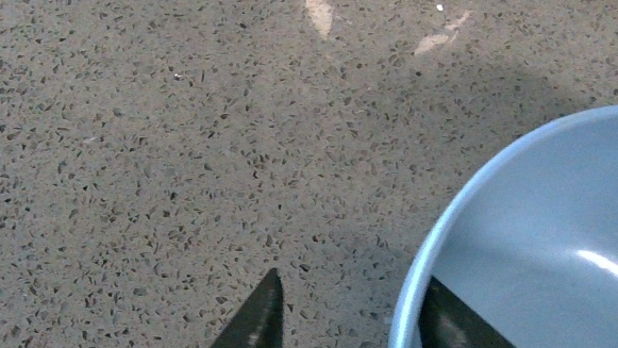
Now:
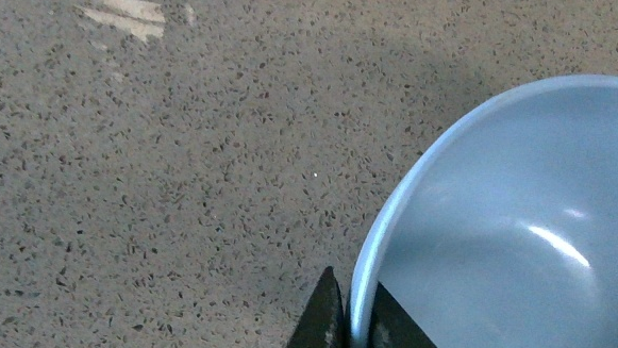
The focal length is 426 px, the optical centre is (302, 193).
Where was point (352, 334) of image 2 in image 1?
on the gripper
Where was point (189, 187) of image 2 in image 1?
hidden
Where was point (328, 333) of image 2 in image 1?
on the gripper
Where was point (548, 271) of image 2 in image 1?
out of view
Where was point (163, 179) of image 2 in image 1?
hidden
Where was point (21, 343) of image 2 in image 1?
out of view
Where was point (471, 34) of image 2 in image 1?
out of view
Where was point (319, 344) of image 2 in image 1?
on the gripper
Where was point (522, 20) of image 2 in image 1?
out of view
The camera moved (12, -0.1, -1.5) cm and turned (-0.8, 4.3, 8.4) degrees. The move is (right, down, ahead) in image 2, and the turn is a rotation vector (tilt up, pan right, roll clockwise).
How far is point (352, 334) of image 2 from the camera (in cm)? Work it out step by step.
In image 1: it moves with the camera, so can't triangulate
Depth ≈ 8.0 cm
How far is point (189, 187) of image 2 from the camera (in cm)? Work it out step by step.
In image 1: hidden, so can't triangulate
Depth ≈ 16.7 cm
